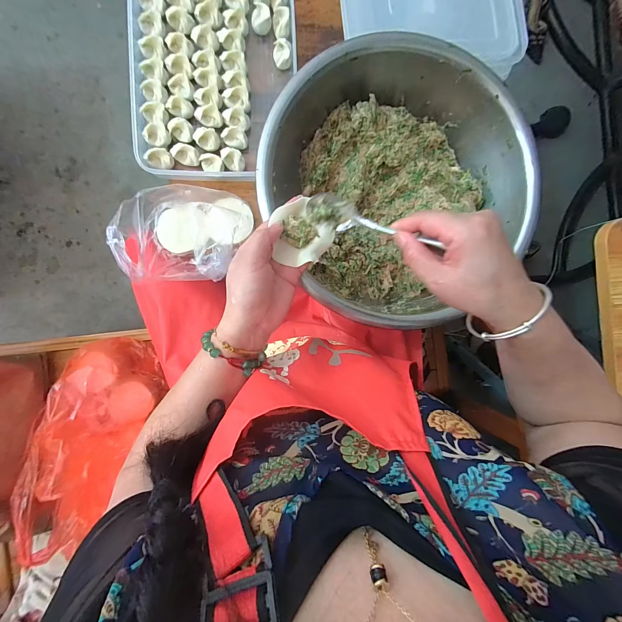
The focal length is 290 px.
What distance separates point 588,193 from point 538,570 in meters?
1.599

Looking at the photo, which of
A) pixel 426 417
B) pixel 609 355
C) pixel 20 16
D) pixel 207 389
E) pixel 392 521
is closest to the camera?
pixel 392 521

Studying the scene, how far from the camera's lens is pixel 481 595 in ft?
0.461

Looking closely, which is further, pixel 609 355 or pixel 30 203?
pixel 30 203

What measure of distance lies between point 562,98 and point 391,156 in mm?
1365

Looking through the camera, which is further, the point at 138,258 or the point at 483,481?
the point at 138,258

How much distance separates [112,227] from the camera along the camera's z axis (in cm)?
38.2

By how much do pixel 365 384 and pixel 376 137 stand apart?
14.39 inches

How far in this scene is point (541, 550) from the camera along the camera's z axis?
0.539ft

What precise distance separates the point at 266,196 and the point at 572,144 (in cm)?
152.7

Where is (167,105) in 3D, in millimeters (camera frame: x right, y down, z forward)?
(-229, -328, 465)

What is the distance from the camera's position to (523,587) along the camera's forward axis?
0.479 feet

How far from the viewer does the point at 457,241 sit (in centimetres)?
22.2

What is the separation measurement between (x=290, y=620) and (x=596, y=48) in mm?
2074

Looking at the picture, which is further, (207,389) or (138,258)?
(138,258)

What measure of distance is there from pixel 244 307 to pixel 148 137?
382mm

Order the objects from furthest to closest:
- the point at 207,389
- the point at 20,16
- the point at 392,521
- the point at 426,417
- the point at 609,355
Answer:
the point at 20,16 → the point at 609,355 → the point at 207,389 → the point at 426,417 → the point at 392,521

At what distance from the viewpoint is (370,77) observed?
467mm

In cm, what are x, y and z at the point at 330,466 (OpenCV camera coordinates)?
(1.4, 11.0, 20.5)

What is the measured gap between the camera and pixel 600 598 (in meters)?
0.146

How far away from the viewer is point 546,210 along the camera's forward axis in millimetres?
1240

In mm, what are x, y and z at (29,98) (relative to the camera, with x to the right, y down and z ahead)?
(-935, -707, 968)

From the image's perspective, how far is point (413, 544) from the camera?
0.549 feet
